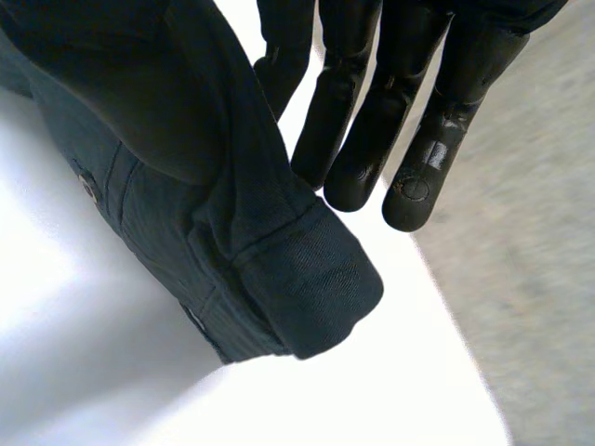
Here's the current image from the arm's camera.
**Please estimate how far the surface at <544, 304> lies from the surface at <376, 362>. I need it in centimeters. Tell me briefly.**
The straight-line distance between the surface at <544, 304> and the surface at <376, 362> is 35.3 centimetres.

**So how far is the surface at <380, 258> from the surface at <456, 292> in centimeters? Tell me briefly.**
The straight-line distance between the surface at <380, 258> and the surface at <456, 292> is 20.2 centimetres.

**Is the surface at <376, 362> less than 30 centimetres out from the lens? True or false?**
false

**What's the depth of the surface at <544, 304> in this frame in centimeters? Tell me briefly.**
Looking through the camera, the surface at <544, 304> is about 62.7 centimetres away.

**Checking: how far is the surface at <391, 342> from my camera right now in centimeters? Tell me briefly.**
Measured from the camera, the surface at <391, 342> is 53.6 centimetres away.

